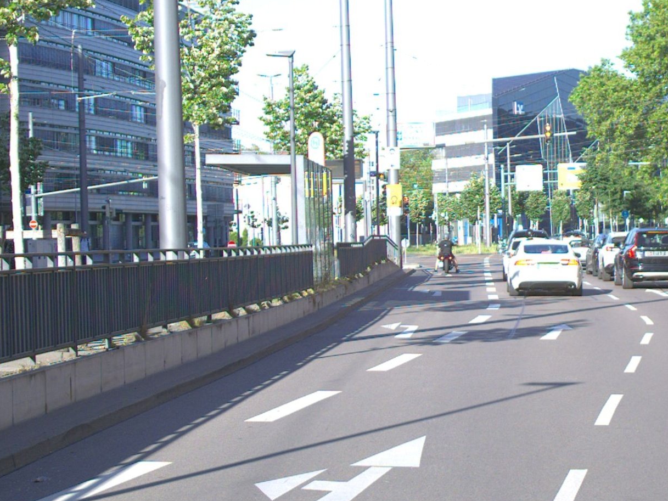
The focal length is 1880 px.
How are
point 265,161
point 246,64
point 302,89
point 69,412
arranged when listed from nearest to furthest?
point 69,412 < point 246,64 < point 265,161 < point 302,89

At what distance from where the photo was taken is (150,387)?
1910cm

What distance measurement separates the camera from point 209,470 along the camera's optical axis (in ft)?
44.3

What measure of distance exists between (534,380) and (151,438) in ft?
23.0

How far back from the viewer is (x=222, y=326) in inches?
941

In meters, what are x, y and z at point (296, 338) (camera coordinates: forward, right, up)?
(27.57, -0.55, -1.28)

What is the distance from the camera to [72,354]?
16565mm

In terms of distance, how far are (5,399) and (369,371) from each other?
9229 mm

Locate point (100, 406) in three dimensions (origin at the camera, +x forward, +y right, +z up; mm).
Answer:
(17174, -2121, -1411)

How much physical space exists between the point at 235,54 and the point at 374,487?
17565mm

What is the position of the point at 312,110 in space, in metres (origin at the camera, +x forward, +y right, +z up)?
(49.65, -0.57, 3.66)

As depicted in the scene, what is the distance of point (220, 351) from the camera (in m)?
23.2

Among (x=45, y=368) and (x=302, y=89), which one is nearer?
(x=45, y=368)

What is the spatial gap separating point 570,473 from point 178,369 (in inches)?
318

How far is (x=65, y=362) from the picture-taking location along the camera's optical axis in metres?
17.5

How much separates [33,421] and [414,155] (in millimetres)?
64110

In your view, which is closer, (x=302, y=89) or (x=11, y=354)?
(x=11, y=354)

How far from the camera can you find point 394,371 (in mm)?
23006

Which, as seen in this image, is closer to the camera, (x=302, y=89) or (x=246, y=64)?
(x=246, y=64)

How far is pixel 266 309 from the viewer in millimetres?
27474

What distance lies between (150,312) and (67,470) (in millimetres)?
6385

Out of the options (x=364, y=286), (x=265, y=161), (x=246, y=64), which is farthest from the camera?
(x=364, y=286)

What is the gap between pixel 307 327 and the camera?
30767mm
